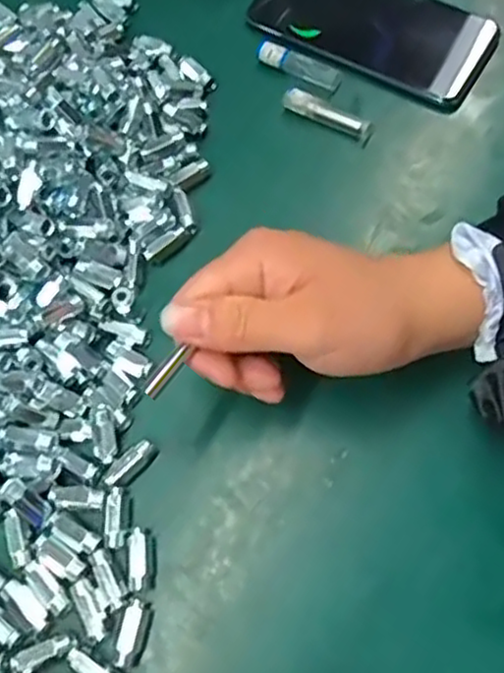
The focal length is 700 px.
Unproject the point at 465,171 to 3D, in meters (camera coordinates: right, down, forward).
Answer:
(0.125, -0.096, 0.399)

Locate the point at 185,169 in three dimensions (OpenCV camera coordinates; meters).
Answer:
(-0.039, -0.099, 0.409)

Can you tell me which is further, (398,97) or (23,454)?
(398,97)

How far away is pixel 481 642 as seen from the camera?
31.6 centimetres

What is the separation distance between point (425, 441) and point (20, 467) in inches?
7.81

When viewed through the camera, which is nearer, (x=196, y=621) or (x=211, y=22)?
(x=196, y=621)

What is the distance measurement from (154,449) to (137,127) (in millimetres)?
191

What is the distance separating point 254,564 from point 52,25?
353 millimetres

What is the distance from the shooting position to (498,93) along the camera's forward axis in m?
0.417

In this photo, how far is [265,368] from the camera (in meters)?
0.321

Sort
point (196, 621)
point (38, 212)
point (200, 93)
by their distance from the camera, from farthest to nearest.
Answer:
1. point (200, 93)
2. point (38, 212)
3. point (196, 621)

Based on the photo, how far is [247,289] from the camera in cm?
30.6

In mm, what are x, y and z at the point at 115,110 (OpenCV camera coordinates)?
(-82, -136, 414)

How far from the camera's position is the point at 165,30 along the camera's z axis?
1.489 ft

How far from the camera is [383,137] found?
0.413 meters

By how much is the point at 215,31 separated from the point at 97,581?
0.336m

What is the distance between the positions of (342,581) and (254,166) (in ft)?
0.769

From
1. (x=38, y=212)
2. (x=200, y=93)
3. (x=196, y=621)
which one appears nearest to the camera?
(x=196, y=621)

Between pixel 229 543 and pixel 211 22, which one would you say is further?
pixel 211 22

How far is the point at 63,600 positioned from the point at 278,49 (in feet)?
1.089

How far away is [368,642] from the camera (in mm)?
326

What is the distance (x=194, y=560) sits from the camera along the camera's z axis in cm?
34.8

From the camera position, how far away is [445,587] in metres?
0.324
